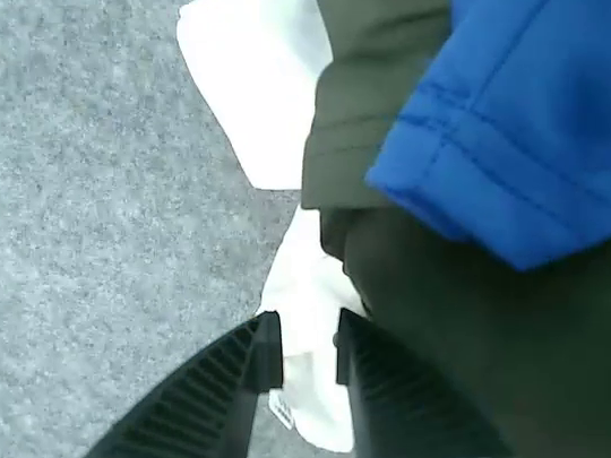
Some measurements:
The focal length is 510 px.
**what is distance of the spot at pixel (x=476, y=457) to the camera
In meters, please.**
0.081 m

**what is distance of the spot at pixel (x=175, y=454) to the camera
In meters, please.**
0.084 m

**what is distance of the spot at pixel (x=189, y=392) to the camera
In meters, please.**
0.098 m

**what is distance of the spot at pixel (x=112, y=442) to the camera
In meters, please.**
0.086 m

